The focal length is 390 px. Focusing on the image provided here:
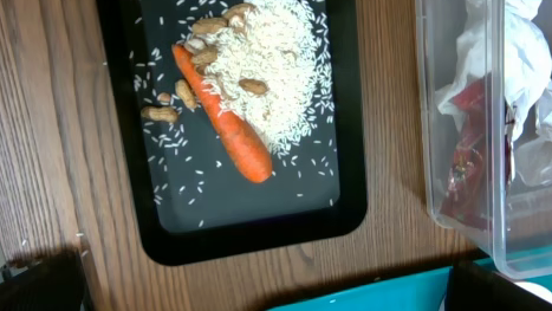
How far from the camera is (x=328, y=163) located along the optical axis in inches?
13.78

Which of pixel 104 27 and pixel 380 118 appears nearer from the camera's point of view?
pixel 104 27

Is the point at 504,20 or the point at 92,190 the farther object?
the point at 92,190

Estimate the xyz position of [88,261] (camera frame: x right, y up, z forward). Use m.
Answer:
(-0.162, -0.092, 0.330)

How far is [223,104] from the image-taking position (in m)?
0.298

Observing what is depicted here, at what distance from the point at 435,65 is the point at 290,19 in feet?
0.445

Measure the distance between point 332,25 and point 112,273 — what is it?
0.943 ft

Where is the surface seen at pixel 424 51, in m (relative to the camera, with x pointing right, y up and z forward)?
(0.132, 0.093, 0.340)

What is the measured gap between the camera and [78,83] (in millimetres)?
295

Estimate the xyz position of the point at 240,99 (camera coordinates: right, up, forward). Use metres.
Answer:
(-0.028, 0.044, 0.302)

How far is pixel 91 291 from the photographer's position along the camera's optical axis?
337 millimetres

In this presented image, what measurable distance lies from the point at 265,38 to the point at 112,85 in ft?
0.413

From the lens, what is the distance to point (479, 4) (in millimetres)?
301

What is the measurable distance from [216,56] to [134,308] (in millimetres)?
236

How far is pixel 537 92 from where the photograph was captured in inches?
13.23

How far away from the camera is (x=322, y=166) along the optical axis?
1.146ft

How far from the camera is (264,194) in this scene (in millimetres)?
345

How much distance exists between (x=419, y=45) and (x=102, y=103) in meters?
0.276

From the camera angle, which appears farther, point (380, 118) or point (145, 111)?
point (380, 118)

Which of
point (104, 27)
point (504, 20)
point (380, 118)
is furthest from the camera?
point (380, 118)

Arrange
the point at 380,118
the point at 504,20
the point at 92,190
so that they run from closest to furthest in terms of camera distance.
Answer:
1. the point at 504,20
2. the point at 92,190
3. the point at 380,118

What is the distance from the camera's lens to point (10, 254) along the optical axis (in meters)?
0.314

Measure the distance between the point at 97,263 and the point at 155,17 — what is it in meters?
0.214
